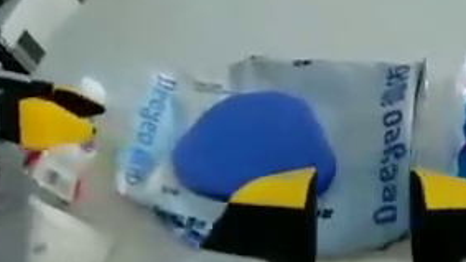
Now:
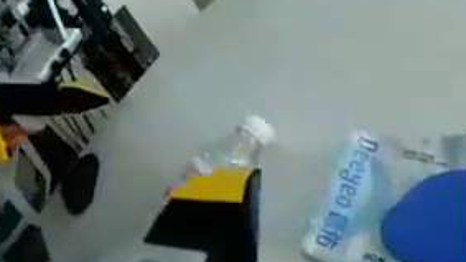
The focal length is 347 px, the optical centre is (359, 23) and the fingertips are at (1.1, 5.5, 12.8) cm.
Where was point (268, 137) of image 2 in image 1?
[97, 93]
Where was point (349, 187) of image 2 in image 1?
[150, 124]
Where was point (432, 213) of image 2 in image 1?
[217, 140]
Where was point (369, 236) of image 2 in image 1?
[164, 168]
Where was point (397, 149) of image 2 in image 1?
[190, 83]
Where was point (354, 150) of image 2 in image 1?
[154, 90]
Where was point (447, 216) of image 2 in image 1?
[226, 140]
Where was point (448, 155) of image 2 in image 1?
[234, 82]
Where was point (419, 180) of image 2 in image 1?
[205, 109]
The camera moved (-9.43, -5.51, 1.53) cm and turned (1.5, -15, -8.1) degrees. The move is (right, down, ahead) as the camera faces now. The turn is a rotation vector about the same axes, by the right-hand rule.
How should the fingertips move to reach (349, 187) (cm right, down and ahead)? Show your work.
In image 1: (150, 124)
Lens distortion: too large to triangulate
Depth ≈ 22.5 cm
Right of the camera ≈ -0.7 cm
Down from the camera ≈ 11.5 cm
Offset = (right, down, depth) - fingertips = (-0.7, 11.5, 22.5) - (1.1, 5.5, 12.8) = (-1.8, 6.0, 9.7) cm
Between the fingers? no
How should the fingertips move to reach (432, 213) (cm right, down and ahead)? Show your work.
In image 1: (217, 140)
Lens distortion: too large to triangulate
Depth ≈ 19.7 cm
Right of the camera ≈ 4.7 cm
Down from the camera ≈ 12.3 cm
Offset = (right, down, depth) - fingertips = (4.7, 12.3, 19.7) - (1.1, 5.5, 12.8) = (3.6, 6.8, 6.9) cm
Between the fingers? no
